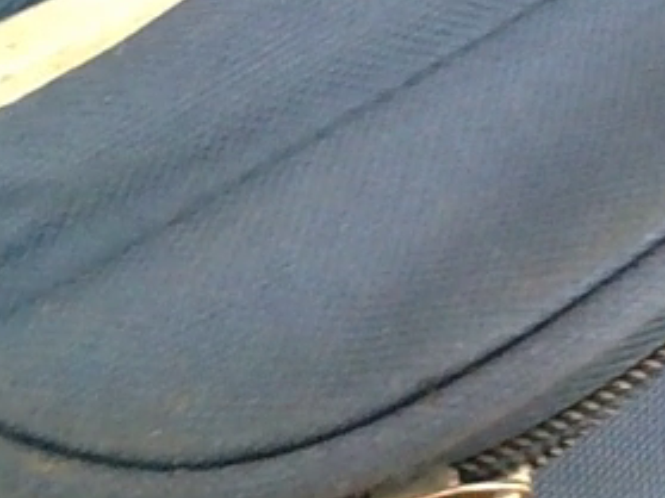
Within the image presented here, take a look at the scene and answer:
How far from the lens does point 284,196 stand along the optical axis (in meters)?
0.093

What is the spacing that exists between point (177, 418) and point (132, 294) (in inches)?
0.53

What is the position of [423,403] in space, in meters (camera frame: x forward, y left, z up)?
(0.082, -0.008, -0.014)

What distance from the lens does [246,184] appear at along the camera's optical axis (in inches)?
3.69

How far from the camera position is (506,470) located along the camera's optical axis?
8.3 centimetres

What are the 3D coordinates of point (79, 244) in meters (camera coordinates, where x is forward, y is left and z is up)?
(0.091, 0.024, 0.001)

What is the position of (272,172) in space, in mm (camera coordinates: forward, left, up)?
(94, 6, 8)

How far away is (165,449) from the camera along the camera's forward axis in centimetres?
8.3

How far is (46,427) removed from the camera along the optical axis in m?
0.085

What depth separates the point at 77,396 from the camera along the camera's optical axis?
0.282 feet

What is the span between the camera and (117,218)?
9.1 cm

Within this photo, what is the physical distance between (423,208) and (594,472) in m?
0.050

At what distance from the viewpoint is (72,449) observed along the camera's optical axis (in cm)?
8.4

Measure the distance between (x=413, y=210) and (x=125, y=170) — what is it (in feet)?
0.091

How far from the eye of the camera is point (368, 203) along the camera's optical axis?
0.092m
